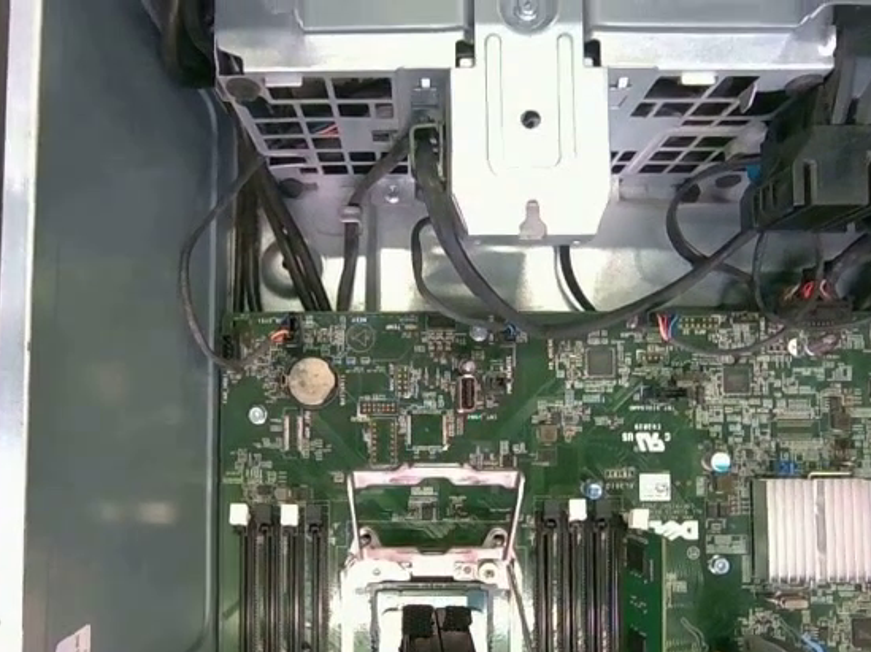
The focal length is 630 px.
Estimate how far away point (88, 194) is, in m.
0.15
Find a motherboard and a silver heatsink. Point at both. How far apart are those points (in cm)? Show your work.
Motherboard: pixel (656, 514), depth ≈ 26.4 cm
Silver heatsink: pixel (814, 524), depth ≈ 25.3 cm
Offset across the image ≈ 6.0 cm
Depth offset = 26.4 − 25.3 = 1.1 cm
Straight-line distance = √(offset across the image² + depth offset²) = √(6.0² + 1.1²) = 6.1 cm
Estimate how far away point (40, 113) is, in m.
0.13
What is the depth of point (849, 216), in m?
0.20
